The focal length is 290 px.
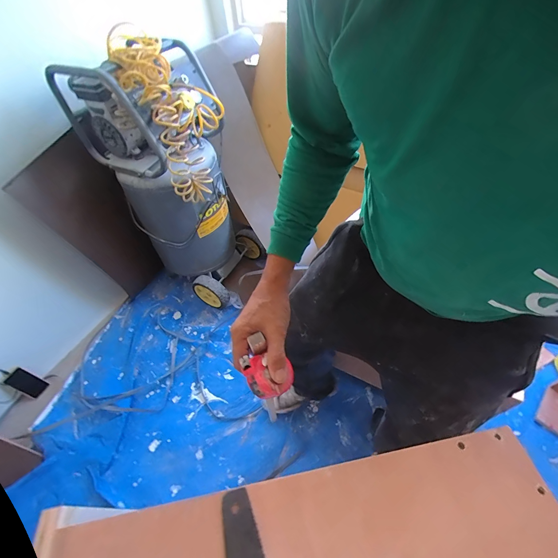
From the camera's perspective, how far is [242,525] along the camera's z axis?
0.908 feet

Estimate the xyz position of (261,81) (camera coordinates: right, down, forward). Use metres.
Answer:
(-0.076, -0.829, 1.212)

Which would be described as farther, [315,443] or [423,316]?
[315,443]

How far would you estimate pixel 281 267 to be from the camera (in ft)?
1.421

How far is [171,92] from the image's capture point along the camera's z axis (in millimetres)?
828

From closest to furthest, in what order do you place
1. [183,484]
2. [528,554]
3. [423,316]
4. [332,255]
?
[528,554] → [423,316] → [332,255] → [183,484]

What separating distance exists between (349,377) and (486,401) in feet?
2.321

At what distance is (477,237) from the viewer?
0.823ft

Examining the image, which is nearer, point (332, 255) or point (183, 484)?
point (332, 255)

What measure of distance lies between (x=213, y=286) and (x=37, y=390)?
2.715 ft

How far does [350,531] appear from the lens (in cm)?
27.3

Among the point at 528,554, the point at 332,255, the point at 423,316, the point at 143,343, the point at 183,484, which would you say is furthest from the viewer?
the point at 143,343

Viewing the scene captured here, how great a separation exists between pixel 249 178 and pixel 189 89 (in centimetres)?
53.5

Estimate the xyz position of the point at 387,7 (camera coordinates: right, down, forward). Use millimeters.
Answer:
(67, -166, 176)

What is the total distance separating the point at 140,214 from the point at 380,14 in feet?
3.754

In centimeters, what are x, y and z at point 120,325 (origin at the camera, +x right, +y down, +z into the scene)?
(-76.7, 22.5, 139.8)

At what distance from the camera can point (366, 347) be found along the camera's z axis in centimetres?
58.3

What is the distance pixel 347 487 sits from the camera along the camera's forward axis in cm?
29.5

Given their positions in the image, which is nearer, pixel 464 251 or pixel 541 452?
pixel 464 251

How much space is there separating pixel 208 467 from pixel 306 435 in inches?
14.55

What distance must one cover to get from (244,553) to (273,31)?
61.17 inches

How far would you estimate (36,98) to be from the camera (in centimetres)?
82.7

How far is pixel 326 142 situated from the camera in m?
0.391
